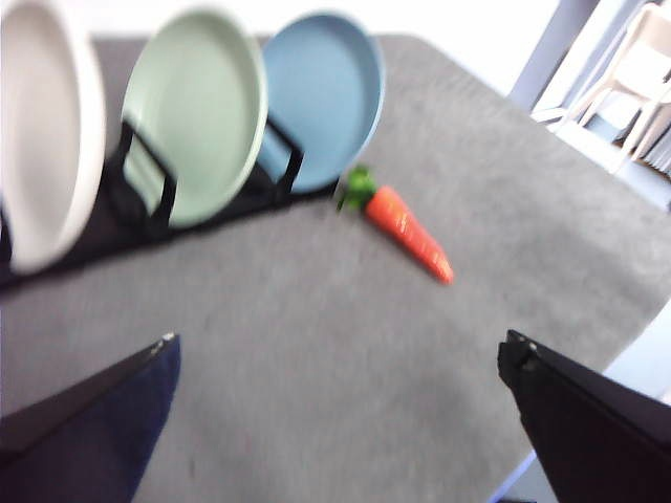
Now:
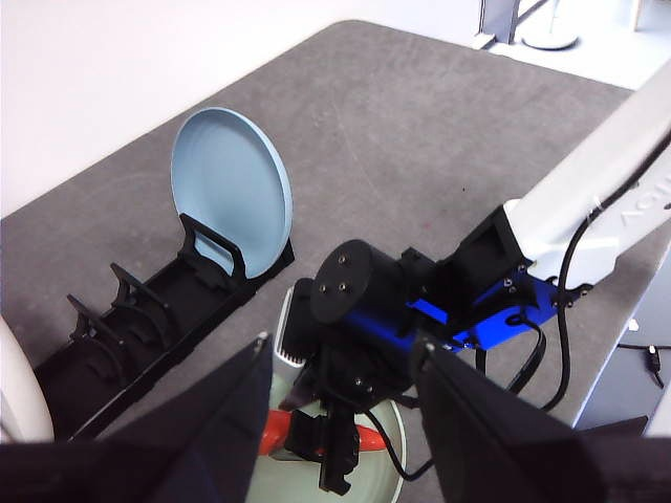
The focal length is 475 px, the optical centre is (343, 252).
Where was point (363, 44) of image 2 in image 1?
[428, 61]
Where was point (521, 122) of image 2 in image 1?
[551, 178]
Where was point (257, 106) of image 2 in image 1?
hidden
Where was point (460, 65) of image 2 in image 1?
[508, 115]
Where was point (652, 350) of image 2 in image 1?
hidden
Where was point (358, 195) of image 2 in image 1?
[401, 170]
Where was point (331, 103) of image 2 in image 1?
[392, 91]
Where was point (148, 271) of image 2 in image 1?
hidden
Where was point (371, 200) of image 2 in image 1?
[412, 179]
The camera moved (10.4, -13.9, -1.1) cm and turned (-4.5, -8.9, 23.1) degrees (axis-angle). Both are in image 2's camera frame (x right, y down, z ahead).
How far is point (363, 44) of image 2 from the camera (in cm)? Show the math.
Same point in image 1: (428, 61)
Lens distortion: small
With the camera's turn undone = (428, 61) rotated by (4.5, 8.9, -23.1) degrees = (413, -24)
Shift in y = -24 - 44 = -68 px
Pixels from centre = -24 - 252 = -276 px
Depth = (focal length * move down - pixels from centre * move ahead) / shift = (475 * (-13.9) - (-276) * (-1.1)) / (-68) = (-6602.5 - 303.6) / (-68) = -6906.1 / (-68) = 101.6 cm
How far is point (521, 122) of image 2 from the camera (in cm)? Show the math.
Same point in image 1: (551, 178)
Lens distortion: small
With the camera's turn undone = (551, 178) rotated by (4.5, 8.9, -23.1) degrees = (590, 33)
Shift in y = 33 - 122 = -89 px
Pixels from centre = 33 - 252 = -219 px
Depth = (focal length * move down - pixels from centre * move ahead) / shift = (475 * (-13.9) - (-219) * (-1.1)) / (-89) = (-6602.5 - 240.9) / (-89) = -6843.4 / (-89) = 76.9 cm
